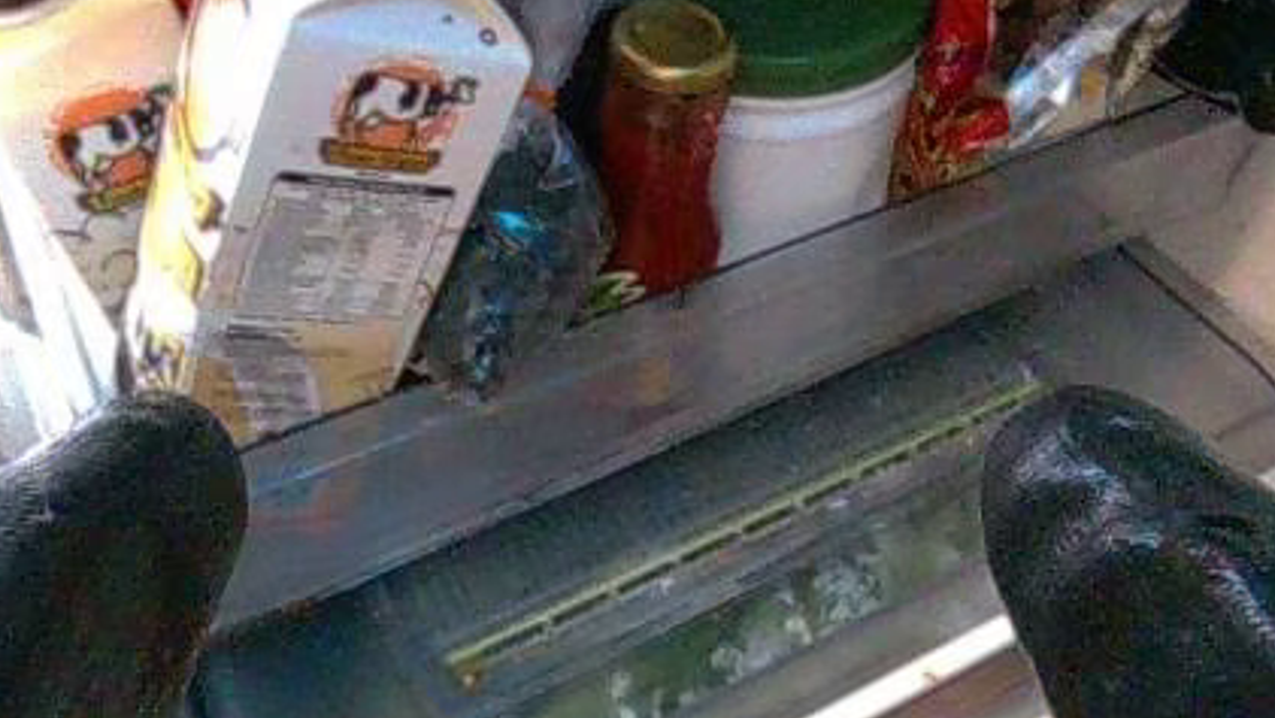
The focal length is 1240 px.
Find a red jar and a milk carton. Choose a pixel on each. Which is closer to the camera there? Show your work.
Red jar: pixel (661, 131), depth ≈ 37.7 cm
Milk carton: pixel (328, 131), depth ≈ 30.7 cm
Comparison: 30.7 < 37.7
Answer: milk carton
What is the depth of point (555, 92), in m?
0.378
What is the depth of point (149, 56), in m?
0.356
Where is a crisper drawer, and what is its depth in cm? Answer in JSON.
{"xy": [707, 589], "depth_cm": 47.8}
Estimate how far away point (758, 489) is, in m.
0.498
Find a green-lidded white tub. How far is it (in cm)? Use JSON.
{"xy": [831, 74], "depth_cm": 39.8}
